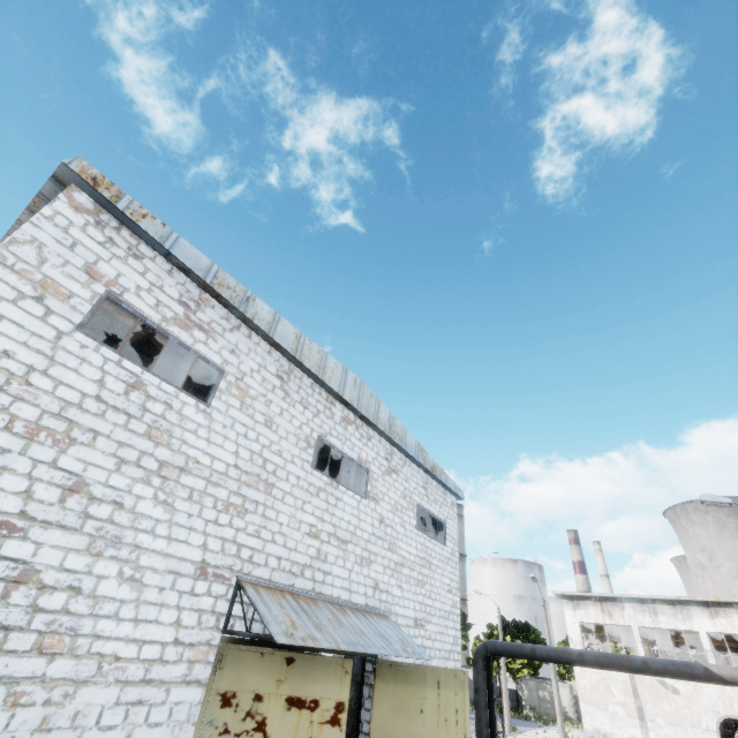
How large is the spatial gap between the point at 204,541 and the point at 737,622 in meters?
37.4

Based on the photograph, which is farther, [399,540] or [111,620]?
[399,540]

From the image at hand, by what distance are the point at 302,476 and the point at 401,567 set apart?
5.84 m

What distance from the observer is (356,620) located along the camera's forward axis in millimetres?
9578

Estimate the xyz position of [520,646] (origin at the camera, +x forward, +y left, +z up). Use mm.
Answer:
(16484, -6774, -12389)

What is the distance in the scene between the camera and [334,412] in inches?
480

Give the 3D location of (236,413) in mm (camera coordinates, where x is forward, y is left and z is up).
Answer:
(8922, 3192, -1073)

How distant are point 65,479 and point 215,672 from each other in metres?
4.57

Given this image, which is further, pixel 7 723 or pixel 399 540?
pixel 399 540

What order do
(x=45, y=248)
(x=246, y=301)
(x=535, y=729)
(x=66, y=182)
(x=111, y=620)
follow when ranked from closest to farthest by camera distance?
(x=111, y=620) < (x=45, y=248) < (x=66, y=182) < (x=246, y=301) < (x=535, y=729)

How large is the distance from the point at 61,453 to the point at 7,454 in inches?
25.3

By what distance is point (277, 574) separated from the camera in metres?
8.70

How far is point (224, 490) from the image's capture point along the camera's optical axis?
8.11 meters

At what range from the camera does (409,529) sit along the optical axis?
14.2m

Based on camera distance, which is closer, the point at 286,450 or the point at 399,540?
the point at 286,450

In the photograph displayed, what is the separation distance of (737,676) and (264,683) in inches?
646

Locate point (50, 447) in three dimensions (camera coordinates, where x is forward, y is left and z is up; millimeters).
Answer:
(5801, 5012, -1242)

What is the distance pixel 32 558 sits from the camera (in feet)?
17.4

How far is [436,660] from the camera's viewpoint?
44.1 ft

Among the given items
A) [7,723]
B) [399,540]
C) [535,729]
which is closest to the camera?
[7,723]

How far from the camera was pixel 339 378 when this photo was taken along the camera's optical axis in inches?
487

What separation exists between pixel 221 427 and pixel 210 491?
142 centimetres

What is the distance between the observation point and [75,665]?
5.40 m
